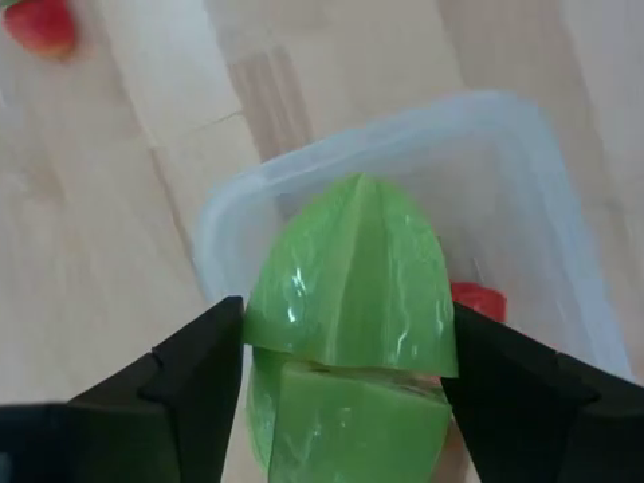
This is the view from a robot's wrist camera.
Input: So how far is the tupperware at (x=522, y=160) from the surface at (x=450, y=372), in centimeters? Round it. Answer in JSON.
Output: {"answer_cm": 14}
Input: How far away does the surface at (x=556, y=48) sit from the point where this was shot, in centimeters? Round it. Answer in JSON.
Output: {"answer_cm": 19}
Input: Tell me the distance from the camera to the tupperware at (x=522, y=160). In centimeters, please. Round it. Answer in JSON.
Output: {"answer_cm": 19}
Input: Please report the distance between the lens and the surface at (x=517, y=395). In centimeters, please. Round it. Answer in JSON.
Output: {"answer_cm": 7}
